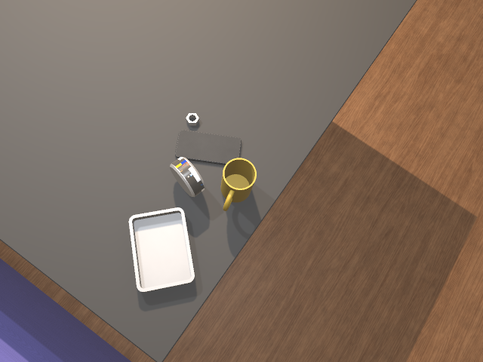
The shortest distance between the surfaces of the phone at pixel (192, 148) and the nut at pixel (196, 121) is 0.015 m.
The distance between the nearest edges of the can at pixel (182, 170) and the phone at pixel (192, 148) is 0.023 m.
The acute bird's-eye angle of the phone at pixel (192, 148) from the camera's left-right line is 6°.
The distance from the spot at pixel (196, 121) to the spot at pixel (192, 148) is 0.064 m.
